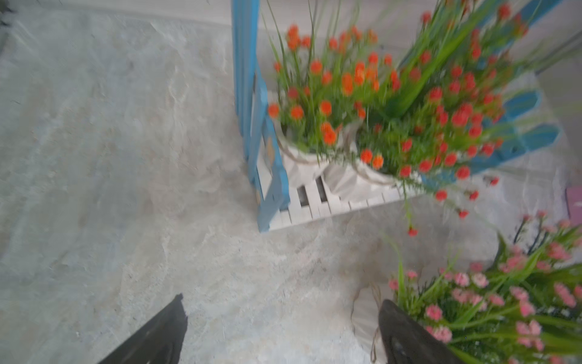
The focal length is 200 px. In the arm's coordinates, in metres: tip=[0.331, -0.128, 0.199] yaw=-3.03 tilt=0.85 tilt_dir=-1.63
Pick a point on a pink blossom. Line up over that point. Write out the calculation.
Pink blossom: at (433, 312)
Going straight down, the gripper lands at: (258, 281)
Gap right in the image ≈ 0.128 m
Gap up in the image ≈ -0.016 m
Image right, in the arm's axes = (cos(yaw), sin(yaw)) = (cos(-3.03), sin(-3.03)) = (-0.994, -0.111)
Image up, in the arm's axes = (-sin(yaw), cos(yaw)) = (0.111, -0.994)
Move = gap right * image right + gap up * image up = 0.128 * (-0.994, -0.111) + (-0.016) * (0.111, -0.994) = (-0.129, 0.002) m
Target = tip + move = (0.331, -0.128) + (-0.129, 0.002) = (0.202, -0.126) m
Distance to move = sqrt((-0.129)^2 + 0.002^2) = 0.129 m
Lined up already (within 0.02 m)? 0.129 >= 0.02, so no
